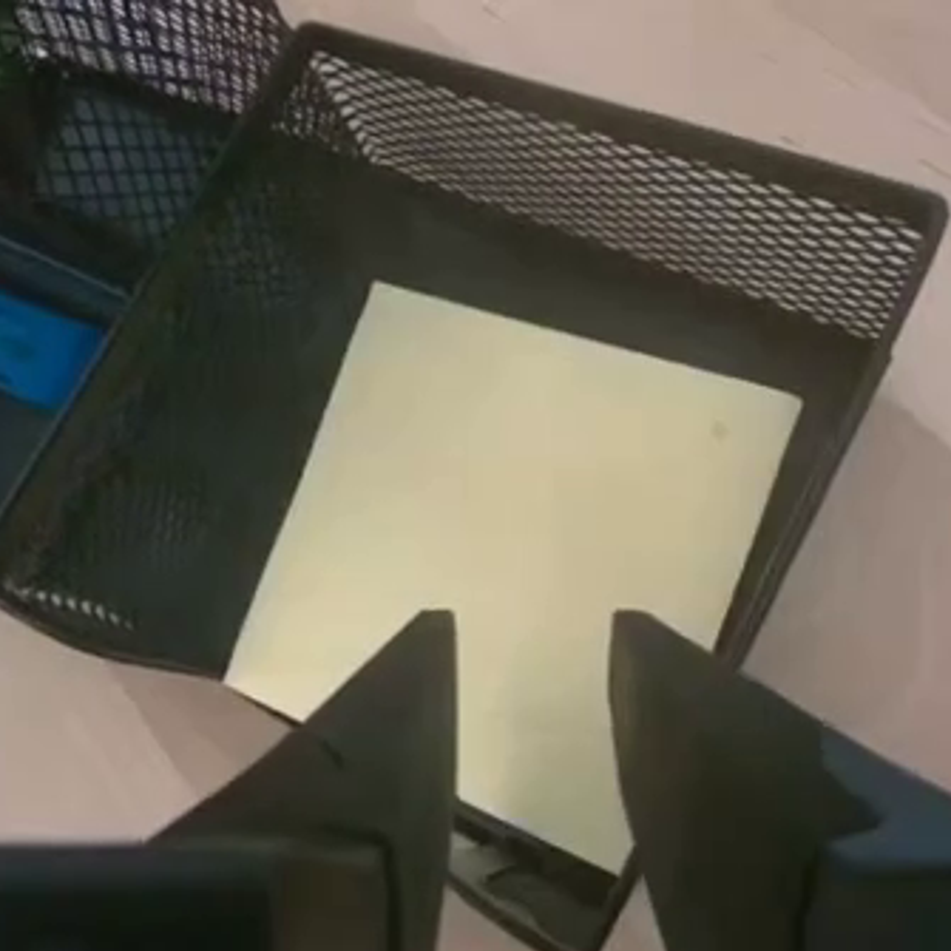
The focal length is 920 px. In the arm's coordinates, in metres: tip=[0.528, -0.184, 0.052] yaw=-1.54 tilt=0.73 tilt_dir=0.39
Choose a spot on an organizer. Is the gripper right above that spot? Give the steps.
Organizer: at (444, 180)
Going straight down, the gripper lands at: (595, 693)
Error right in the image ≈ -0.024 m
Error up in the image ≈ 0.097 m
Image right, in the arm's axes = (cos(yaw), sin(yaw)) = (cos(-1.54), sin(-1.54)) = (0.031, -1.000)
Image up, in the arm's axes = (-sin(yaw), cos(yaw)) = (1.000, 0.031)
Move = error right × image right + error up × image up = -0.024 × (0.031, -1.000) + 0.097 × (1.000, 0.031) = (0.096, 0.027) m
Target = tip + move = (0.528, -0.184) + (0.096, 0.027) = (0.624, -0.157) m
Length of the move = √(0.096² + 0.027²) = 0.100 m
Lined up (within 0.02 m)? 0.100 ≥ 0.02, so no
